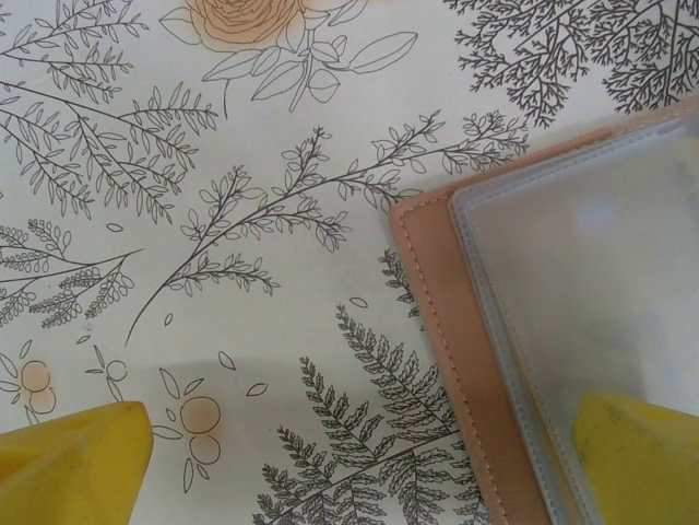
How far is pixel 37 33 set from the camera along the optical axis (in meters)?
0.139

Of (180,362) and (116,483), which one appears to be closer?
(116,483)

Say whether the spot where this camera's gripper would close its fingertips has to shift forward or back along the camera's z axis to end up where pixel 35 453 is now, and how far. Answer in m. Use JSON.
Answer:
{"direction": "back", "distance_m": 0.024}

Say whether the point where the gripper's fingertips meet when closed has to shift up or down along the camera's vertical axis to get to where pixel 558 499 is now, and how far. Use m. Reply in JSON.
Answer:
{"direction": "down", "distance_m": 0.026}

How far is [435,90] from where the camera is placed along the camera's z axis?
0.117m

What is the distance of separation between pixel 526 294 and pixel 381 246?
40 millimetres

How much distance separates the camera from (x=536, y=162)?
11.0cm

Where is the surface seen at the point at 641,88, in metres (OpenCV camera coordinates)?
(0.074, -0.045, 0.108)

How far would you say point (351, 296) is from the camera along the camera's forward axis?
0.390 feet

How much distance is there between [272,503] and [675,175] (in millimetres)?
138

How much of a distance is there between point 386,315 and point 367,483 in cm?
4.7

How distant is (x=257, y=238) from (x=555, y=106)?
0.089 metres

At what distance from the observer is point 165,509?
0.414 ft

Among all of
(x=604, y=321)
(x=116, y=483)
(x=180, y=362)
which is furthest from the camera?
(x=180, y=362)

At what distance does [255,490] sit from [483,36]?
0.467 feet

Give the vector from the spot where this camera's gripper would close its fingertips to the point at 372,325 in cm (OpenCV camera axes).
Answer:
(0.4, -1.7, 2.4)

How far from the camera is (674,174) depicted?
105mm

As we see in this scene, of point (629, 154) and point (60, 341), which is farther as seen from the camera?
point (60, 341)

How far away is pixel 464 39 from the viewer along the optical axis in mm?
116

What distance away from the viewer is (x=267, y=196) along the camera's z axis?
0.124 m

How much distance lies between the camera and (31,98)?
13.9cm

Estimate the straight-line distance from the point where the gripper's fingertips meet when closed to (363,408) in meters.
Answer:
0.024

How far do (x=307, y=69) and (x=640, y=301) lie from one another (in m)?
0.109

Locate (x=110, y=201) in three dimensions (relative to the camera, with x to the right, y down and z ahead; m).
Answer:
(-0.076, -0.019, 0.132)

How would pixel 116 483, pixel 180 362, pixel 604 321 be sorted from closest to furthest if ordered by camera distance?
pixel 116 483 → pixel 604 321 → pixel 180 362

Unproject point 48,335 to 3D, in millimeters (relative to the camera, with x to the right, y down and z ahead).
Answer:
(-97, 23, 135)

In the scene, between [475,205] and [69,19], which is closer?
[475,205]
